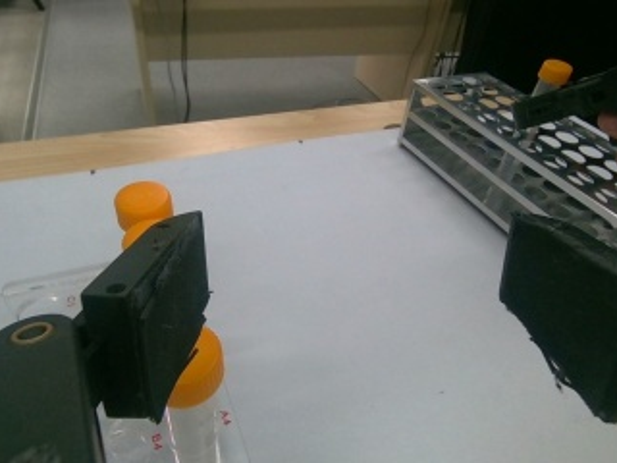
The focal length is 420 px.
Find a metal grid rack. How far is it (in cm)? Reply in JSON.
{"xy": [552, 174], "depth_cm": 30.7}
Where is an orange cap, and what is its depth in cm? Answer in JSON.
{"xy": [203, 375], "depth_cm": 11.2}
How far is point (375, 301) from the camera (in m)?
0.291
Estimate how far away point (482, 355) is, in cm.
26.8
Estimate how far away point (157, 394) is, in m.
0.069
